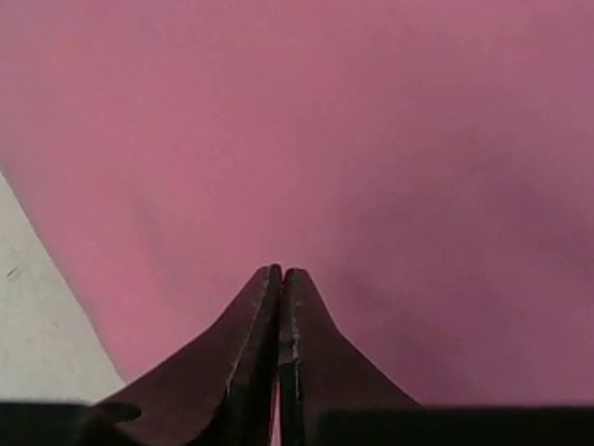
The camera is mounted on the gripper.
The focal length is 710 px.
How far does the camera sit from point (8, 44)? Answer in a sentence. The depth of point (8, 44) is 229 mm.
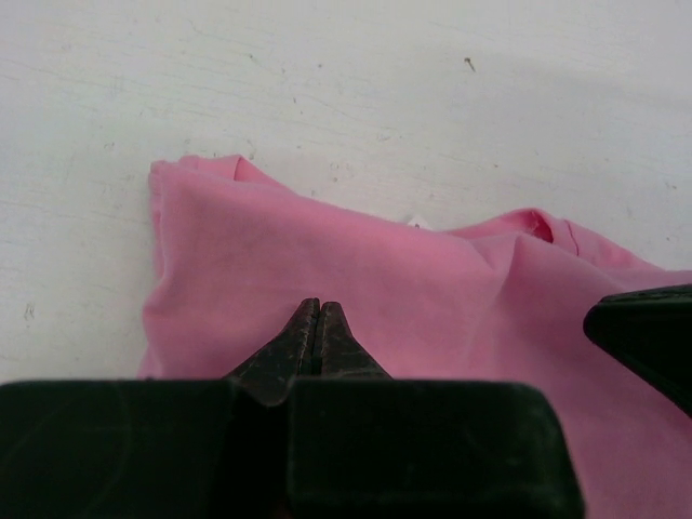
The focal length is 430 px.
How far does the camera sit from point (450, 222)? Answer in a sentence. The depth of point (450, 222) is 219 mm.
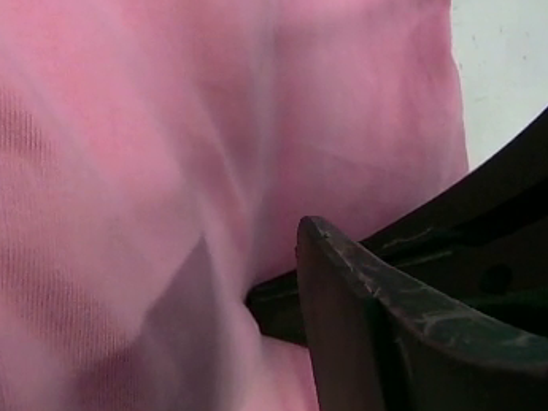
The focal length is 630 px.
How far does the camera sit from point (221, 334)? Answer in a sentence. The depth of point (221, 334) is 164 mm.
